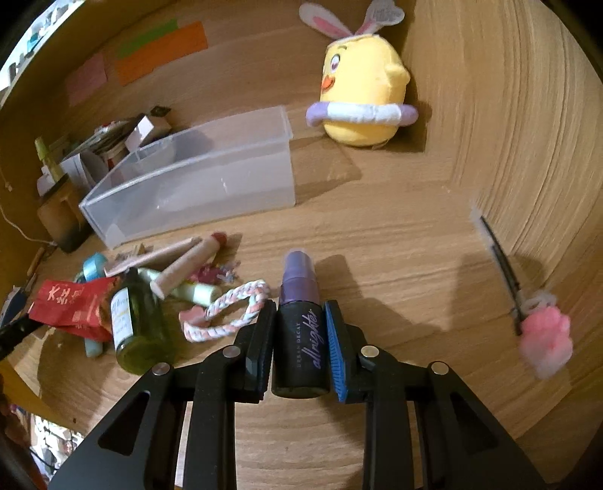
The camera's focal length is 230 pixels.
Q: Camera-to-surface at x=279, y=260 range?
A. 340 millimetres
B. 184 millimetres
C. 100 millimetres
A: B. 184 millimetres
Q: How far into the scene is the surface at x=219, y=104, counting from the camera?
A. 702 millimetres
B. 363 millimetres
A: B. 363 millimetres
Q: Estimate the camera's range to the surface at x=282, y=437.
A. 48 millimetres
B. 182 millimetres
C. 93 millimetres
D. 25 millimetres
A: C. 93 millimetres
Q: What is the distance between the surface at x=315, y=340 and the surface at x=132, y=196, measured point to point?
A. 225 millimetres
B. 402 millimetres
A: A. 225 millimetres
Q: In this picture, how far from the camera is the surface at x=132, y=196?
A. 410 millimetres
B. 193 millimetres
A: B. 193 millimetres
Q: Work out whether the surface at x=164, y=271 or the surface at x=335, y=143 is the more distant one.
A. the surface at x=335, y=143
B. the surface at x=164, y=271
A: A. the surface at x=335, y=143
Q: How far is the surface at x=219, y=104 from the surface at x=164, y=271?
A. 366 millimetres
B. 191 millimetres
A: A. 366 millimetres
Q: what depth is the surface at x=315, y=340 at
A. 95 millimetres
B. 59 millimetres
C. 36 millimetres
A: A. 95 millimetres
